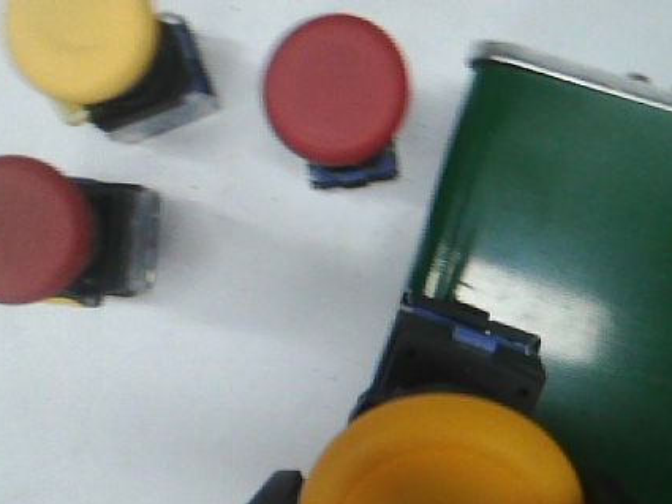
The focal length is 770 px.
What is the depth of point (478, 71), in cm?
20.9
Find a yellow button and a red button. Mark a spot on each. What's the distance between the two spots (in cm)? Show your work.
Yellow button: pixel (81, 51), depth ≈ 19.7 cm
Red button: pixel (334, 82), depth ≈ 19.9 cm
Gap in the image plane ≈ 6.4 cm
Depth gap = 19.9 - 19.7 = 0.2 cm
Distance = √(gap in the image plane² + depth gap²) = √(6.4² + 0.2²) = 6.4 cm
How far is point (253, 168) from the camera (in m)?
0.273
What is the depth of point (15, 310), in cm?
27.4
